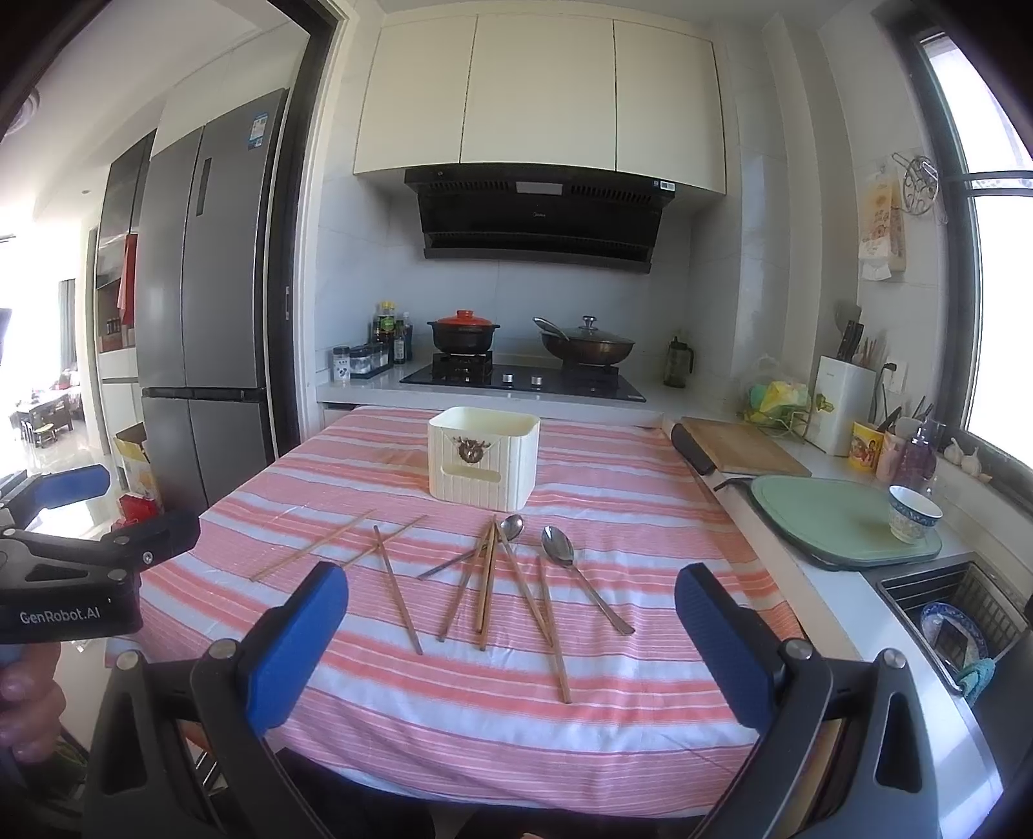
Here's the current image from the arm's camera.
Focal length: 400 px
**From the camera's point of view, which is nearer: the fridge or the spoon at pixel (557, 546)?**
spoon

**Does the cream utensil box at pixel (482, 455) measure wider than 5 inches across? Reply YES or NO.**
YES

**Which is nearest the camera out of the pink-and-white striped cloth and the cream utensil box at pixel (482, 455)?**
pink-and-white striped cloth

